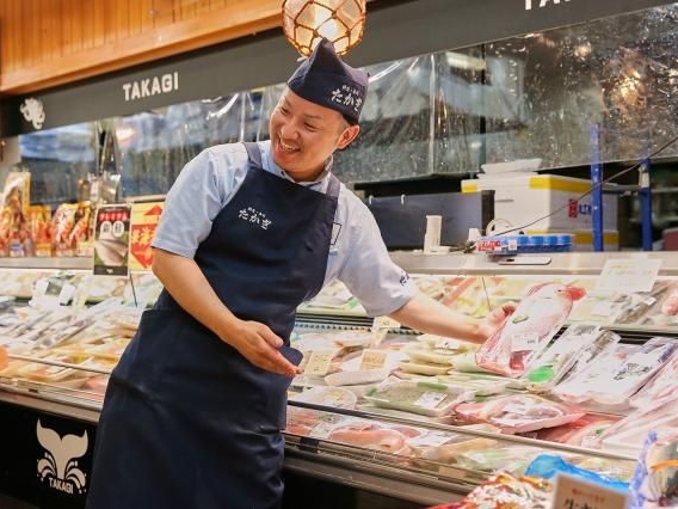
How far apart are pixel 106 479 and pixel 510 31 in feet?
8.38

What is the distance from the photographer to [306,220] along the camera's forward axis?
2.18 m

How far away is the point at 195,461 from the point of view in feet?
6.91

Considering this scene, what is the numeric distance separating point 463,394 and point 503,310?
0.32 m

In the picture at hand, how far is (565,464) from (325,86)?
41.1 inches

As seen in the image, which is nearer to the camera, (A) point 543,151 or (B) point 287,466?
(B) point 287,466

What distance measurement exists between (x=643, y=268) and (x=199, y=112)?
183 inches

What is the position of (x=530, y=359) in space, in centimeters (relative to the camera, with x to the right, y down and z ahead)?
(57, 31, 246)

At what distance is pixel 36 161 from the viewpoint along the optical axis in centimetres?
794

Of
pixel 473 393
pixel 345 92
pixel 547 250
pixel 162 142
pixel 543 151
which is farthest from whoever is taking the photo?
pixel 162 142

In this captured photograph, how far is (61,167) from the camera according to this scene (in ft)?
26.0

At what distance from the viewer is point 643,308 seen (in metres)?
2.69

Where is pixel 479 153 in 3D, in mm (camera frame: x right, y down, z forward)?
(908, -654, 5331)

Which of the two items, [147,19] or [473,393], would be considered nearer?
[473,393]

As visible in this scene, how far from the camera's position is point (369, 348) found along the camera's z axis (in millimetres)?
3153

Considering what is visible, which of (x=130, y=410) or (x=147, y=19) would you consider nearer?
(x=130, y=410)

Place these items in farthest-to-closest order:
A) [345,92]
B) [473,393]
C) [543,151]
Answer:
1. [543,151]
2. [473,393]
3. [345,92]

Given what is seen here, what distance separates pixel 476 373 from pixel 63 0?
4.64 meters

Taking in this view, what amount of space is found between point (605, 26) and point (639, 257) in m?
2.40

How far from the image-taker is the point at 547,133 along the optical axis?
502 centimetres

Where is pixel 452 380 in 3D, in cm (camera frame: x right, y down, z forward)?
(37, 41, 267)

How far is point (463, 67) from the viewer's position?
5.46 metres

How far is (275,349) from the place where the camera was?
198 cm
